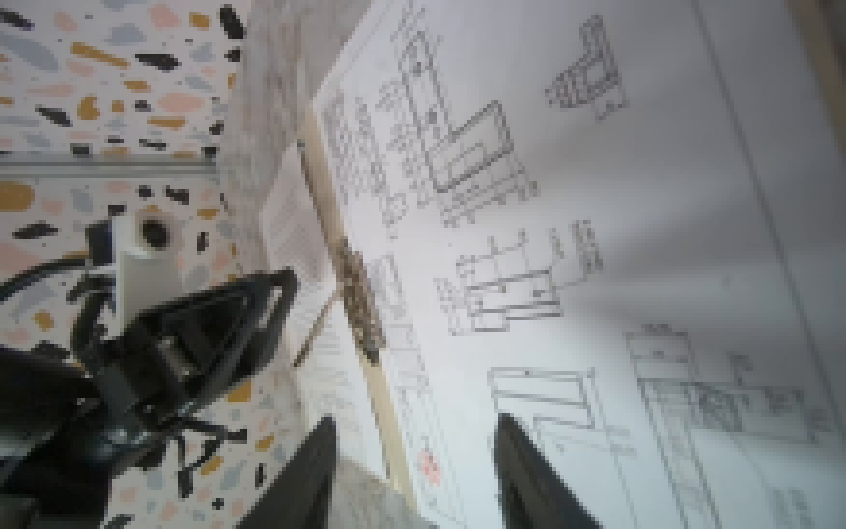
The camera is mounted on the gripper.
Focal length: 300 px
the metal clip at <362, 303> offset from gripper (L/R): Left: 1.6 inches.
